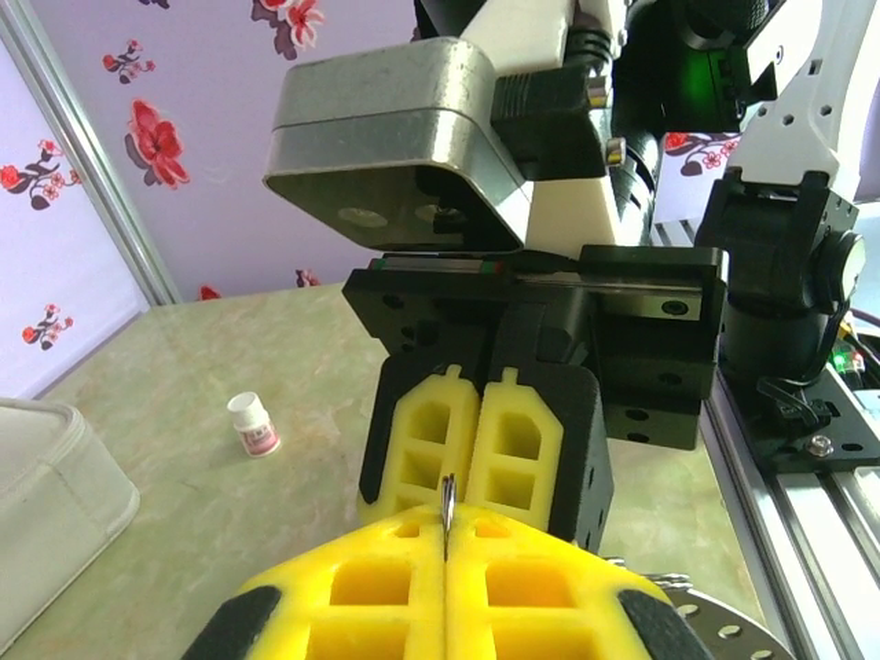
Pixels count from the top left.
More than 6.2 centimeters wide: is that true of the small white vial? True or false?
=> False.
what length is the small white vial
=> Roughly 5.6 centimeters at its longest.
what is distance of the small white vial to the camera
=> Maybe 44.0 centimeters.
